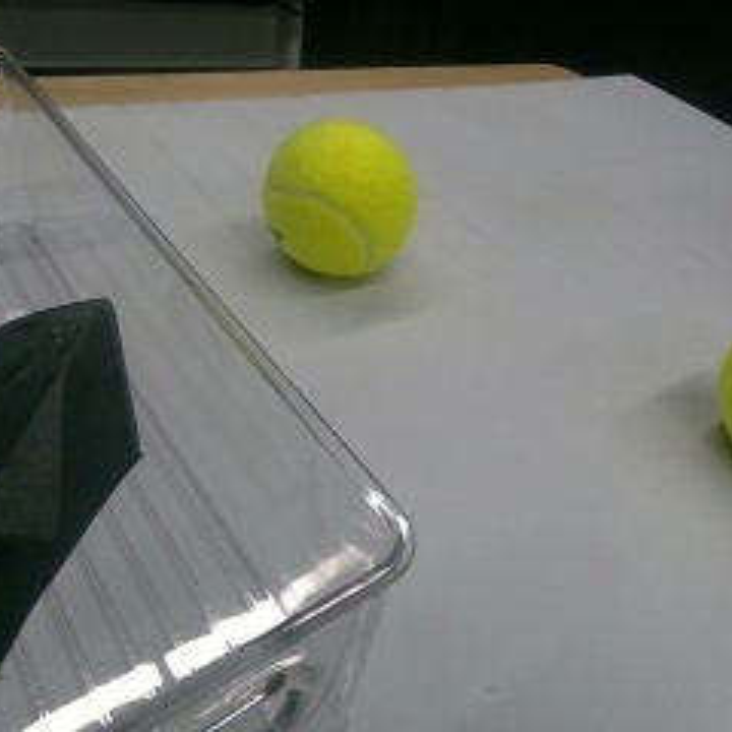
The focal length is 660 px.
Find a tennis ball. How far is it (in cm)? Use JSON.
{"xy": [337, 181], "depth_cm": 26.4}
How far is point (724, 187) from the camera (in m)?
0.514
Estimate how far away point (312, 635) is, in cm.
10.6
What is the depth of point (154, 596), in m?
0.174
